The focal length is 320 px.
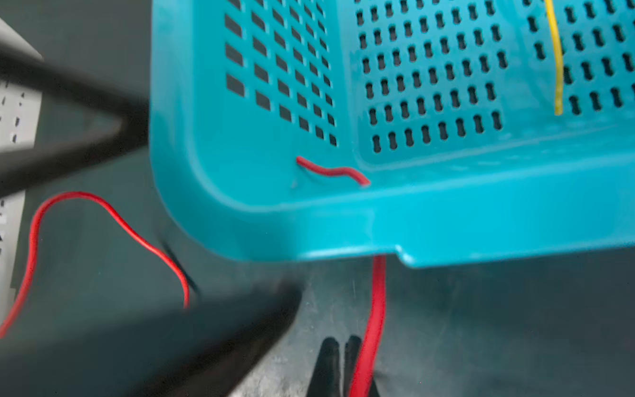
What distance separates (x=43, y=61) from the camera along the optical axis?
9.3cm

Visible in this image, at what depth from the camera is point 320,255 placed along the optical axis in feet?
0.240

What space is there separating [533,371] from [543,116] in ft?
0.355

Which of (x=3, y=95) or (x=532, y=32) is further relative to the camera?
(x=3, y=95)

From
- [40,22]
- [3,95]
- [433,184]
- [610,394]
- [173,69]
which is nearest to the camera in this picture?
[433,184]

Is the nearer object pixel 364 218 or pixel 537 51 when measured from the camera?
pixel 364 218

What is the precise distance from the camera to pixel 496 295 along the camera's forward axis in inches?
5.83

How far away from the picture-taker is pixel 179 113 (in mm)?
84

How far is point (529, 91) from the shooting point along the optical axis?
0.146 m

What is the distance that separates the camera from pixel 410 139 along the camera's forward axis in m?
0.164

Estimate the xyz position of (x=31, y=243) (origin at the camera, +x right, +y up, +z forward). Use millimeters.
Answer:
(-198, -28, 241)

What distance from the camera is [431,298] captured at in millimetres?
157

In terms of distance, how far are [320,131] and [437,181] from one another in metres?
0.089

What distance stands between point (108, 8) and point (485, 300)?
325 mm

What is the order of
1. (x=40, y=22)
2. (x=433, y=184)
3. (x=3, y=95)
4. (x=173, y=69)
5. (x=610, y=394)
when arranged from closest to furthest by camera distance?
(x=433, y=184) → (x=173, y=69) → (x=610, y=394) → (x=3, y=95) → (x=40, y=22)

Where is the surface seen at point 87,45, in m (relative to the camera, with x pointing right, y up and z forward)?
(-0.178, 0.113, 0.257)

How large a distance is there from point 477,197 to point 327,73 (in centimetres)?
11.9

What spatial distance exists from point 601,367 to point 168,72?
19.3 centimetres

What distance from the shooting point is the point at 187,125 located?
84 mm

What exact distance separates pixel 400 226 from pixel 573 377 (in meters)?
0.132

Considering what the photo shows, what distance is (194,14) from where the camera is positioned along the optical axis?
8.9cm

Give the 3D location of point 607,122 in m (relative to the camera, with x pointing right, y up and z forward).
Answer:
(0.133, 0.033, 0.135)
